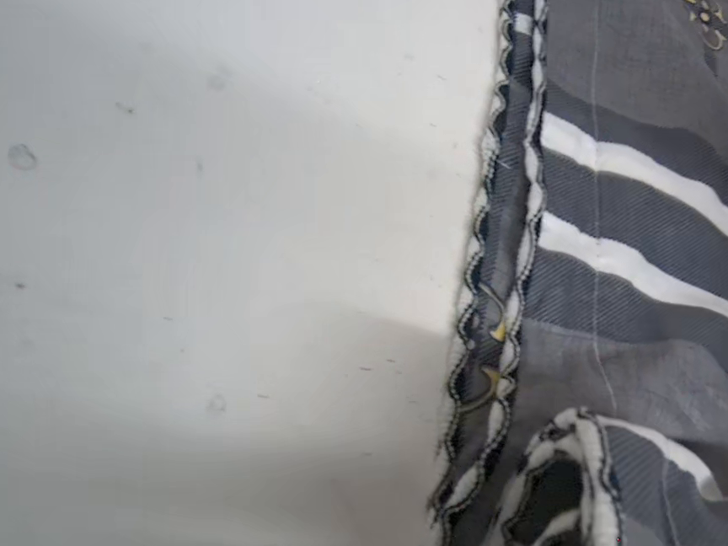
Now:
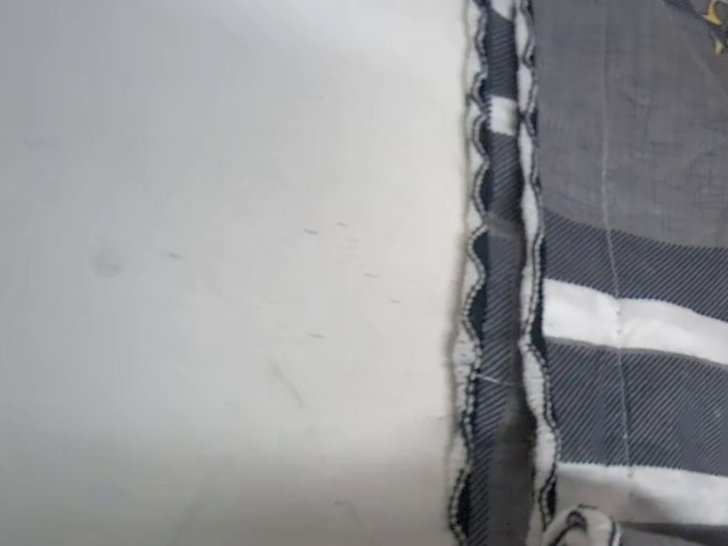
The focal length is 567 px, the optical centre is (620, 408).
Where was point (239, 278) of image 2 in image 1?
[313, 413]
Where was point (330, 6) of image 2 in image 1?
[390, 187]
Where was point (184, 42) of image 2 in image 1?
[281, 230]
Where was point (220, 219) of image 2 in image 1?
[301, 367]
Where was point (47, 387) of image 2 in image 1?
[173, 507]
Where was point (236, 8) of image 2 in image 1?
[319, 198]
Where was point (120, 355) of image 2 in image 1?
[225, 480]
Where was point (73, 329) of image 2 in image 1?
[193, 462]
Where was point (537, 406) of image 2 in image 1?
moved
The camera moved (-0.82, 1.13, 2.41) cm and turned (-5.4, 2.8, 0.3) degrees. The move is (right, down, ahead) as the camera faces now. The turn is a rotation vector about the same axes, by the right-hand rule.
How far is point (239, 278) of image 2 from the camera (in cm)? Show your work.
Match in image 1: (313, 413)
Lens distortion: small, but non-square pixels can throw off triangulation
Estimated depth ≈ 10.1 cm
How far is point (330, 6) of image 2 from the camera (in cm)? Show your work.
Match in image 1: (390, 187)
Lens distortion: small, but non-square pixels can throw off triangulation
Estimated depth ≈ 12.5 cm
